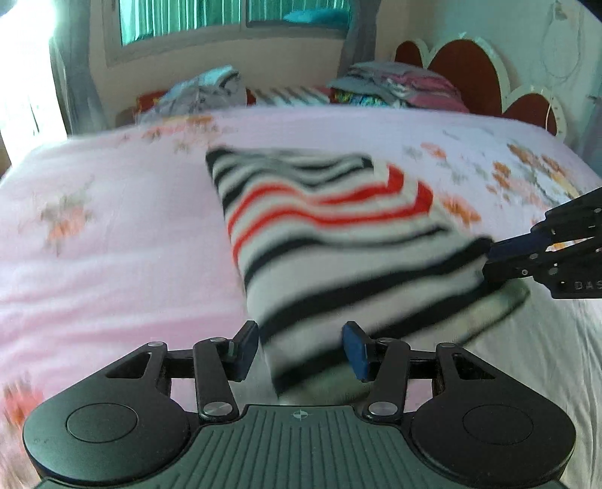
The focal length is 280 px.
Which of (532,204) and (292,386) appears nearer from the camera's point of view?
(292,386)

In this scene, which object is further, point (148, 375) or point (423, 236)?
point (423, 236)

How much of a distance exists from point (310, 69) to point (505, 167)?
1.662 metres

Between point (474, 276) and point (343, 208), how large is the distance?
129 mm

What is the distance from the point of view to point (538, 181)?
45.9 cm

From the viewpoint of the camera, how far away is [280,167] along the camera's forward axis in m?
0.275

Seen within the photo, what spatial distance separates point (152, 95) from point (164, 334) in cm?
160.8

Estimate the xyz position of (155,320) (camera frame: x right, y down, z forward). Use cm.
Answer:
(-11.3, 4.7, 19.3)

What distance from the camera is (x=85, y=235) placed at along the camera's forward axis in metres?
0.240

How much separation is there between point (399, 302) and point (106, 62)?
1959 mm

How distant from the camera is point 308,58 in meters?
1.570

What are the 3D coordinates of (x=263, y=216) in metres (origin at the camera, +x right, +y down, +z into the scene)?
(-0.030, -0.033, 0.211)

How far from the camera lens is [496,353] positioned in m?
0.190

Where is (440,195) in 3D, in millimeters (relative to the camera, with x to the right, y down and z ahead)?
(193, -91, 355)

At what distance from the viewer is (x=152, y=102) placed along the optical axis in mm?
1131

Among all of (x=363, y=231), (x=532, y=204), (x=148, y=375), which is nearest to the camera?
(x=148, y=375)

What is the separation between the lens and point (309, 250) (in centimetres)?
18.9

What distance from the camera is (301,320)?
0.163m

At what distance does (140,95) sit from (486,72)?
204.7cm

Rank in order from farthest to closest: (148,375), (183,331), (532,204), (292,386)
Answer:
(532,204) > (183,331) > (292,386) > (148,375)

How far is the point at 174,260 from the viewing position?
232mm

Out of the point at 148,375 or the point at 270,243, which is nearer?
the point at 148,375

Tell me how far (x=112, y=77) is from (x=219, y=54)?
69.3 cm
